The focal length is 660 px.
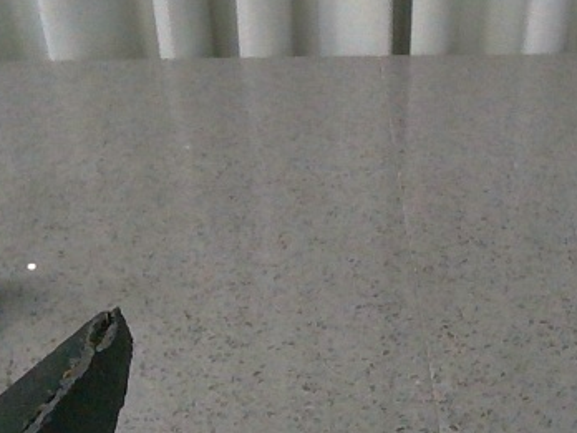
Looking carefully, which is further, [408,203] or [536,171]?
[536,171]

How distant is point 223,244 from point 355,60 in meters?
0.32

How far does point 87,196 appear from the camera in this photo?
448 mm

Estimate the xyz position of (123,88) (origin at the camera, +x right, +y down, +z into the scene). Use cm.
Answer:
(-15.1, -11.8, 60.9)

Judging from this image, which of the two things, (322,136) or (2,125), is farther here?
(2,125)

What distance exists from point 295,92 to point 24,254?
286 millimetres

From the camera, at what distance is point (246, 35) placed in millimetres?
683

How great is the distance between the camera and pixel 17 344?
1.096ft

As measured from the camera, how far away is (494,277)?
1.189ft

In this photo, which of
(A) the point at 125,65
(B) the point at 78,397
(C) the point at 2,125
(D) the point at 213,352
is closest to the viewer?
(B) the point at 78,397

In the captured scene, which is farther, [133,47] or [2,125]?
[133,47]

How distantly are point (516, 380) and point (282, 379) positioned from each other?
0.11m

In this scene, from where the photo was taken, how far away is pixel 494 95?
57.1 centimetres

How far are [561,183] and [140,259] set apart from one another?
28.2 centimetres

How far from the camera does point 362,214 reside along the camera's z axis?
42.0cm

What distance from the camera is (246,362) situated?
1.042 feet

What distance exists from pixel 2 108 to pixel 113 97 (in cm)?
9.3

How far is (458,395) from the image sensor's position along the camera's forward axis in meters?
0.30

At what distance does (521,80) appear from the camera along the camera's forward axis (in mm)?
599

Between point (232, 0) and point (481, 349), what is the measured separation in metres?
0.48

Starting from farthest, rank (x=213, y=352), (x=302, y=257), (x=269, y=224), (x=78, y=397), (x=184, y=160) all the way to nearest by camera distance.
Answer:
1. (x=184, y=160)
2. (x=269, y=224)
3. (x=302, y=257)
4. (x=213, y=352)
5. (x=78, y=397)

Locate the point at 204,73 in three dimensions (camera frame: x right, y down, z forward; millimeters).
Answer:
(-80, -137, 631)

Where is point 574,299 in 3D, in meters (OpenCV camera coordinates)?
(0.152, 0.044, 0.345)
